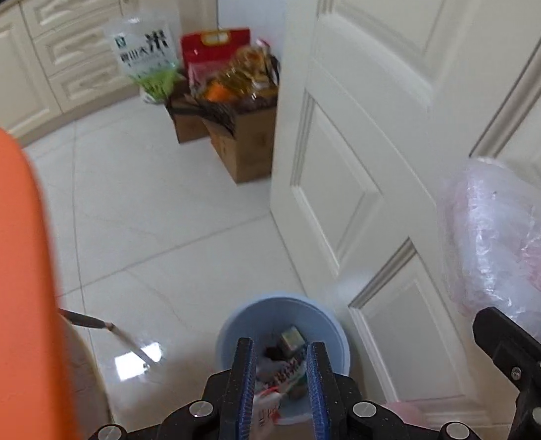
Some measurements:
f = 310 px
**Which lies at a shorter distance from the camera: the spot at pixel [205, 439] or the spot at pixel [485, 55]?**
The spot at pixel [205, 439], I think.

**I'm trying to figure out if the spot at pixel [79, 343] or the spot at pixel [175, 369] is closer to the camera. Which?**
It's the spot at pixel [79, 343].

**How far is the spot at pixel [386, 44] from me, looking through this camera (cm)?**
Its depth is about 31.8 cm.

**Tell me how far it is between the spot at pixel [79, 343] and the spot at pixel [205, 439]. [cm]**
Roughly 38.2 cm.

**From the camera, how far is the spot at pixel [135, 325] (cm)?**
81.9 cm.

